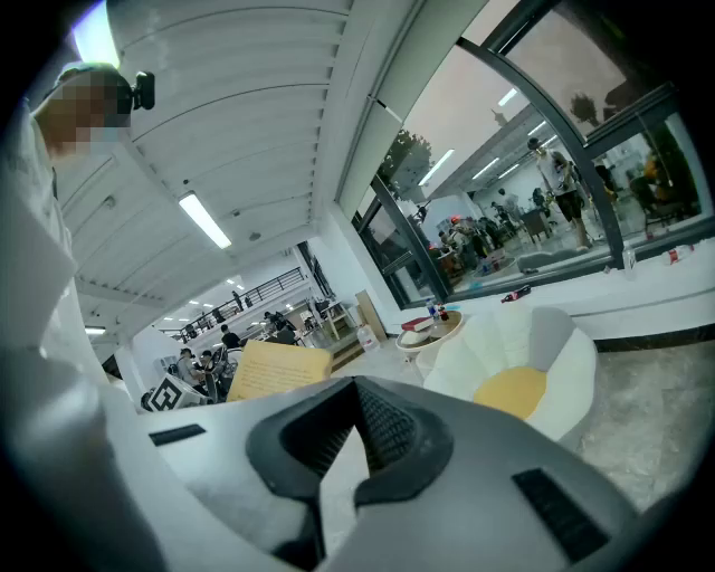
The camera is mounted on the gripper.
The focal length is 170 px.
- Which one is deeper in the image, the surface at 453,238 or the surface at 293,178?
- the surface at 293,178
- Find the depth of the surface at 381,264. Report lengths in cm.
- 267cm
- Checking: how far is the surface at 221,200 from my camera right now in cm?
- 163cm
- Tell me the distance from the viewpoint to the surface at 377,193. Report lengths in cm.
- 189cm
